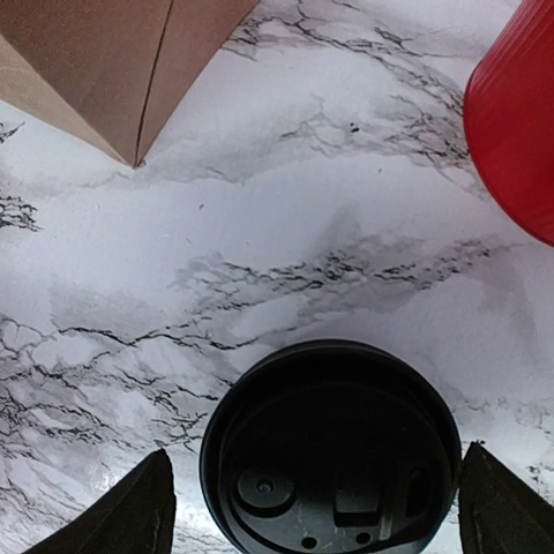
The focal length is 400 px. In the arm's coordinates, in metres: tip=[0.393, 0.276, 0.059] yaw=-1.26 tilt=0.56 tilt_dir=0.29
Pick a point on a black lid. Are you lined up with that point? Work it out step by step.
Black lid: at (330, 447)
Spot straight below the gripper: (315, 465)
Gap right in the picture ≈ 0.004 m
Gap up in the picture ≈ 0.005 m
Picture right, in the arm's axes = (cos(yaw), sin(yaw)) = (cos(-1.26), sin(-1.26)) = (0.306, -0.952)
Picture up, in the arm's axes = (-sin(yaw), cos(yaw)) = (0.952, 0.306)
Move = gap right · picture right + gap up · picture up = 0.004 · (0.306, -0.952) + 0.005 · (0.952, 0.306) = (0.006, -0.002) m
New position = tip + move = (0.393, 0.276) + (0.006, -0.002) = (0.399, 0.274) m
Distance to move = √(0.006² + (-0.002)²) = 0.006 m
Lined up (within 0.02 m)? 0.006 < 0.02, so yes
